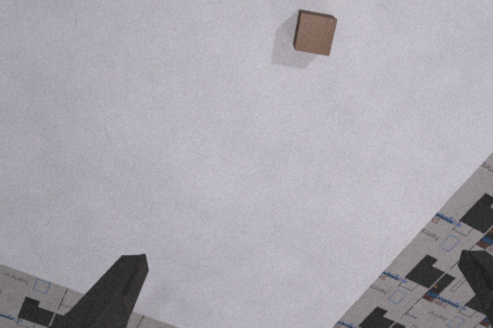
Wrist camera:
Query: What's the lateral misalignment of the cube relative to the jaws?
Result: Right by 0.02 meters
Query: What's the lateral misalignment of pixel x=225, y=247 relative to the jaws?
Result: Left by 0.05 meters
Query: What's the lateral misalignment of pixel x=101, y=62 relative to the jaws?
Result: Left by 0.13 meters
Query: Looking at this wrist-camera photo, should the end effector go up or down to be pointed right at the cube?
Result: Up
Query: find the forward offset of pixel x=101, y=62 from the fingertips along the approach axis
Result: 0.19 meters
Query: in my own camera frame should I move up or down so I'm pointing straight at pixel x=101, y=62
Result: Up
